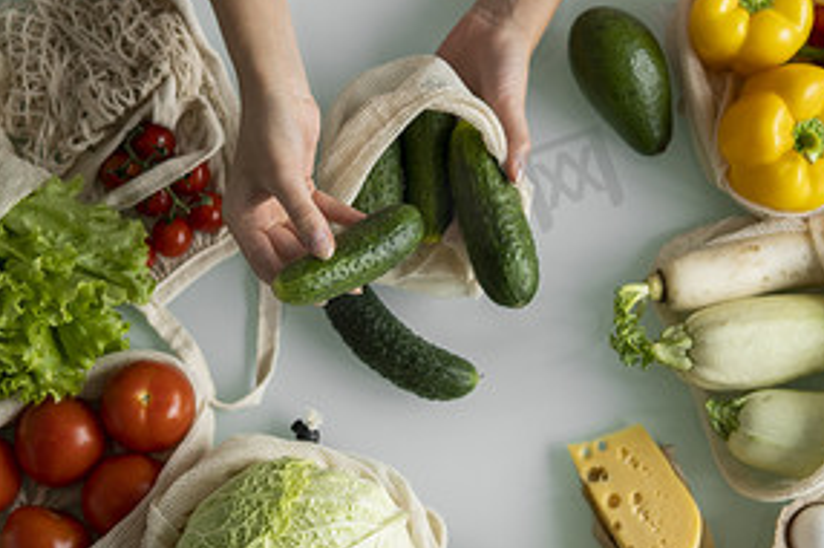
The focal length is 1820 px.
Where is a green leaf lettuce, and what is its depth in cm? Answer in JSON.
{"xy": [24, 315], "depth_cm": 121.4}
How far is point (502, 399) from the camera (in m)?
1.294
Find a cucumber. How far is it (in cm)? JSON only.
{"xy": [491, 220], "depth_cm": 122.4}
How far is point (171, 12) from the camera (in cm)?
130.5
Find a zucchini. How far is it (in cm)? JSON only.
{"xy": [762, 341], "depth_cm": 125.6}
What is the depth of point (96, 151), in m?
1.300
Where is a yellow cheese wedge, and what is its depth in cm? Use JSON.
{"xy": [641, 506], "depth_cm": 126.6}
